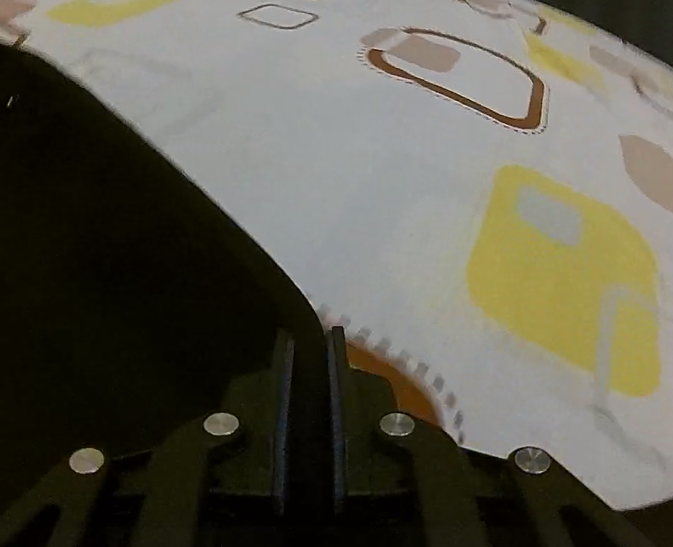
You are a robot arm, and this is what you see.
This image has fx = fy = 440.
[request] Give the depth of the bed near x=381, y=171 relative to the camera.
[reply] 0.339 metres.
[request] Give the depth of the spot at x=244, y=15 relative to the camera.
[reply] 0.559 metres.
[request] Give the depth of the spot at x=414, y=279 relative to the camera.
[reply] 0.270 metres.
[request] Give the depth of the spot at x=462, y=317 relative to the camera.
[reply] 0.256 metres.
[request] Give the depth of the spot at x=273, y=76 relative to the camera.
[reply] 0.425 metres.
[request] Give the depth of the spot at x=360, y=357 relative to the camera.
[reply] 0.230 metres.
